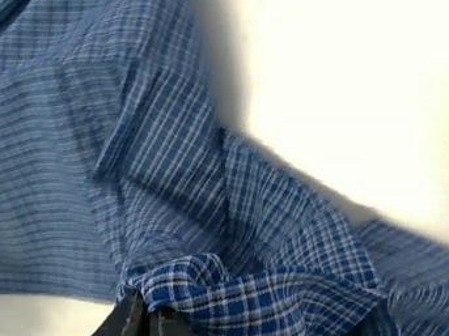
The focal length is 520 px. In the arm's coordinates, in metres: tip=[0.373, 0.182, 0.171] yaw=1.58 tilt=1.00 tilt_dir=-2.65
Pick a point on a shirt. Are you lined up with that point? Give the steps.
Shirt: pixel (38, 124)
Going straight down, the gripper lands at: (330, 268)
Gap right in the image ≈ -0.171 m
Gap up in the image ≈ 0.087 m
Image right, in the arm's axes = (cos(yaw), sin(yaw)) = (cos(1.58), sin(1.58)) = (-0.009, 1.000)
Image up, in the arm's axes = (-sin(yaw), cos(yaw)) = (-1.000, -0.009)
Move = gap right · image right + gap up · image up = -0.171 · (-0.009, 1.000) + 0.087 · (-1.000, -0.009) = (-0.085, -0.172) m
New position = tip + move = (0.373, 0.182) + (-0.085, -0.172) = (0.288, 0.010) m
Distance to move = √((-0.085)² + (-0.172)²) = 0.192 m
Lined up (within 0.02 m)? 0.192 ≥ 0.02, so no
